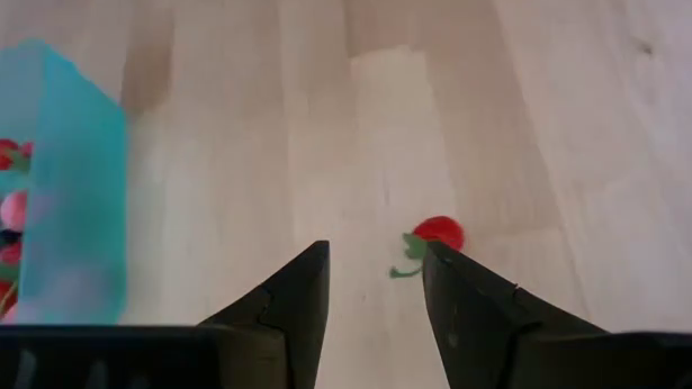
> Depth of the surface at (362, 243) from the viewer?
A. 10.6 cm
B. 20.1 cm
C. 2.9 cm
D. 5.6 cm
B
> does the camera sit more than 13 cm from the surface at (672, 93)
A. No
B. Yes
B
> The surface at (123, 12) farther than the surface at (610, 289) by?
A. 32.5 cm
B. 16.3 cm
B
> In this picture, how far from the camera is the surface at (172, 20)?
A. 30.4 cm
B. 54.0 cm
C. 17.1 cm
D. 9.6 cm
A
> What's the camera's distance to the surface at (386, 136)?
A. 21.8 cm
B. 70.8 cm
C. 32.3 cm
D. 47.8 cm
A
